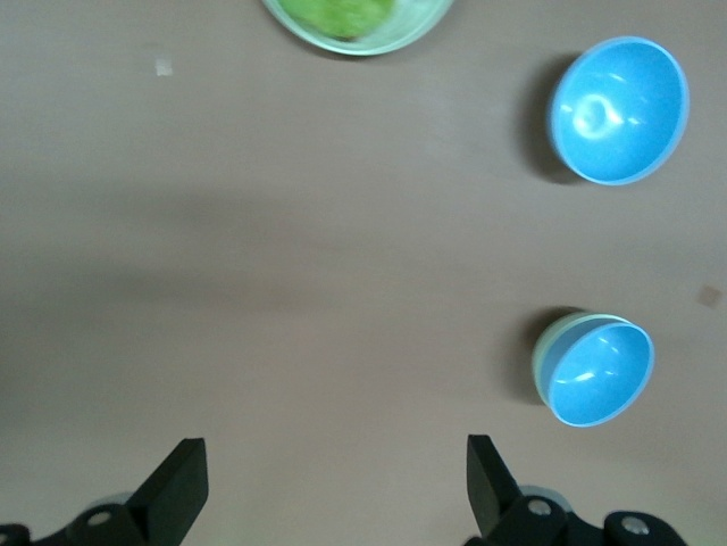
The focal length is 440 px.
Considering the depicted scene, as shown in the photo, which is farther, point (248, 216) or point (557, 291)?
point (557, 291)

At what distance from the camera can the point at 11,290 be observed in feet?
1.559

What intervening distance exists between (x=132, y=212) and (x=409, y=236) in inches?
11.76

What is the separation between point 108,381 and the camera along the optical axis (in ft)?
1.689

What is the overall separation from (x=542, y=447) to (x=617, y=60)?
0.476m

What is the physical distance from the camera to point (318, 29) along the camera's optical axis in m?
0.415

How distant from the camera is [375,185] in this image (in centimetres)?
47.7

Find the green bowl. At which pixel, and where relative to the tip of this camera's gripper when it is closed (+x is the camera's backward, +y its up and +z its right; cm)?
[543, 353], offset (-33.6, -2.3, 21.2)

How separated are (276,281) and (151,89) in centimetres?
23.0

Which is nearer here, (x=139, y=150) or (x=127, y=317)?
(x=139, y=150)

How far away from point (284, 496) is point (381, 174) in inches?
17.06

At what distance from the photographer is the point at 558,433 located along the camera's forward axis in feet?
1.938

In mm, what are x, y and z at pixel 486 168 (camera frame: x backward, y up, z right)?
(-482, 120, 131)

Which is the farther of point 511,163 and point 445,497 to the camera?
point 445,497

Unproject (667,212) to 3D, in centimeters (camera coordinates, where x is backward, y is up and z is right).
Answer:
(-51.4, 7.7, 35.4)

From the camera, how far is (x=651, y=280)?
537mm

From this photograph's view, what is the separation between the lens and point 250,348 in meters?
0.518

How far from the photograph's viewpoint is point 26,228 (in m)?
0.458
